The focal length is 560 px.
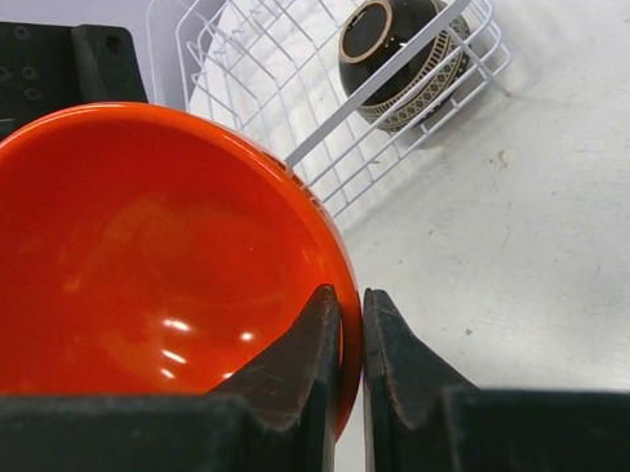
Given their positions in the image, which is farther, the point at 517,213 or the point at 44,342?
the point at 517,213

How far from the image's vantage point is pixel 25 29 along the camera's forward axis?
224 millimetres

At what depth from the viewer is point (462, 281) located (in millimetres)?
393

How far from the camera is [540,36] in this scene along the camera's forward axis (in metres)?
0.410

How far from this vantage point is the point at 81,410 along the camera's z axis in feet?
0.112

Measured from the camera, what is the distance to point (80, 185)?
154 millimetres

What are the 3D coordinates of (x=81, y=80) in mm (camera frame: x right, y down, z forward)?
(-95, -64, 238)

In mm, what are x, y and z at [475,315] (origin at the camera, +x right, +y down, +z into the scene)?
(111, 54, 378)

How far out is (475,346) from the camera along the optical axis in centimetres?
37.1

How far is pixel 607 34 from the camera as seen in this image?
37.0 cm

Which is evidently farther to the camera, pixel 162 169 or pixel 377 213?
pixel 377 213

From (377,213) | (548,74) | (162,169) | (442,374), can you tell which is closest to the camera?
(442,374)

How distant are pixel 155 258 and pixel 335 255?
0.071m

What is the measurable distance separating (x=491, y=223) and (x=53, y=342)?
30.2 cm

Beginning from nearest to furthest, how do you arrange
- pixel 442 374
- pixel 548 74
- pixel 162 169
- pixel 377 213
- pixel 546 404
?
pixel 546 404
pixel 442 374
pixel 162 169
pixel 548 74
pixel 377 213

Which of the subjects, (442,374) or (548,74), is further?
(548,74)

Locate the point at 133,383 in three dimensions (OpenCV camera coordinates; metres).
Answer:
(-0.056, 0.046, 0.180)

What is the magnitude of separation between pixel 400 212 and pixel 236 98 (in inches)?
13.45

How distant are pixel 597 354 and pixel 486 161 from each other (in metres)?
0.163

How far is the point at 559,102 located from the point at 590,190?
7.4cm

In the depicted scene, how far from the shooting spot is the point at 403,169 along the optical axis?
46.9cm

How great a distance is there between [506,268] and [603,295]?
68 millimetres

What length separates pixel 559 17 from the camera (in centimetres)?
40.2
